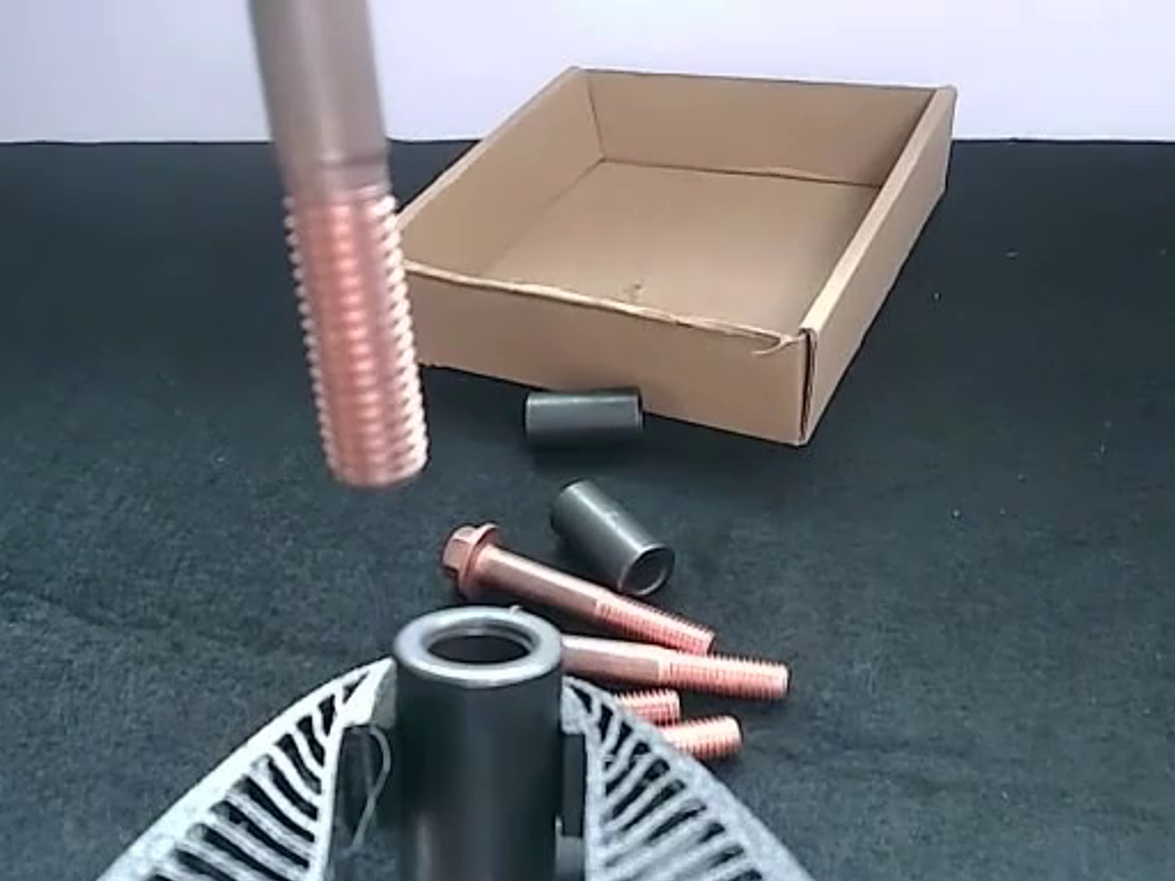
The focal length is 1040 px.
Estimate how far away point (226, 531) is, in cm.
33.3
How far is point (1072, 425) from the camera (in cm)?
31.6
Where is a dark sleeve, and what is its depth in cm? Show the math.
Pixel: (476, 792)
Edge pixels: (401, 782), (563, 779)
Apparent span = sqrt((563 - 401)^2 + (782 - 779)^2) = 162 px
Actual span: about 1.9 cm
Depth = focal length * actual span / apparent span = 1040 * 1.9 / 162 = 12.2 cm
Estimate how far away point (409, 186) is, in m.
0.477
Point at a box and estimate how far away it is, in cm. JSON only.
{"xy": [689, 219], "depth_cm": 41.1}
